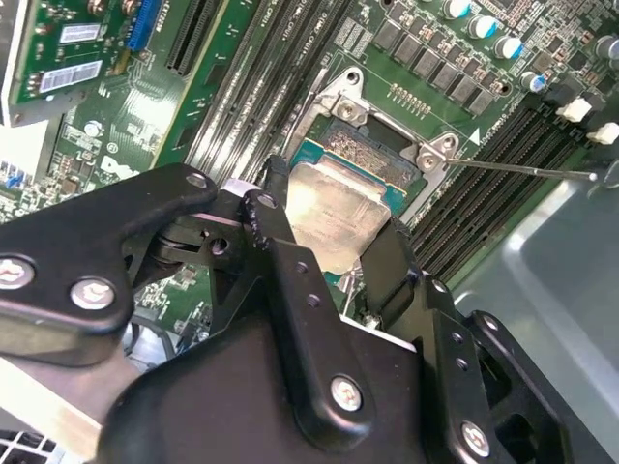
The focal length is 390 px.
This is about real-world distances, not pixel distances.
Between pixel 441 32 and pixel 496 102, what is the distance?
0.137 ft

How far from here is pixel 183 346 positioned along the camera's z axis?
23.8 centimetres

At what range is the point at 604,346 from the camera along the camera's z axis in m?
0.143

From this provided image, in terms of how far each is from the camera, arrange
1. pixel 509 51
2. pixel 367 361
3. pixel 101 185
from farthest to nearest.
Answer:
pixel 101 185, pixel 509 51, pixel 367 361

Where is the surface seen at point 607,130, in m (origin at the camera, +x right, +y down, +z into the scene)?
(0.128, -0.043, 0.162)

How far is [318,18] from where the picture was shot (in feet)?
0.515

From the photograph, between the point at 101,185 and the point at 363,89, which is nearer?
the point at 363,89

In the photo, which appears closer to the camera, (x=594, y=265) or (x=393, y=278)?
(x=393, y=278)

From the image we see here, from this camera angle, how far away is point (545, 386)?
0.314 ft

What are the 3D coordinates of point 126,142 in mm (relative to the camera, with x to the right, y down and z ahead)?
(-88, -43, 186)

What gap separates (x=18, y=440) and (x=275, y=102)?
9.24 inches

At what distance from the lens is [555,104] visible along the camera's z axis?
6.21 inches

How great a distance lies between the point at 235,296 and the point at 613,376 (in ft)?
0.452

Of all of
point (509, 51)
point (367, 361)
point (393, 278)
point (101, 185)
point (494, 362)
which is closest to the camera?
point (367, 361)

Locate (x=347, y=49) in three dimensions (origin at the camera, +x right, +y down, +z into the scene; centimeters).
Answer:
(1.7, -7.7, 16.4)

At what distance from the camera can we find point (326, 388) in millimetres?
60

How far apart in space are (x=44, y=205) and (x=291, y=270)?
184 millimetres

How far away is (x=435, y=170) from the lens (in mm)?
188

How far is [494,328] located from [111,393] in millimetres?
100

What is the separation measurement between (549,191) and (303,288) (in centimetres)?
17.5

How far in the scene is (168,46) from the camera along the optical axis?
164 millimetres

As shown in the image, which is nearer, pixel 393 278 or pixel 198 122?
pixel 393 278

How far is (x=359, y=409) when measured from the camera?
60 mm
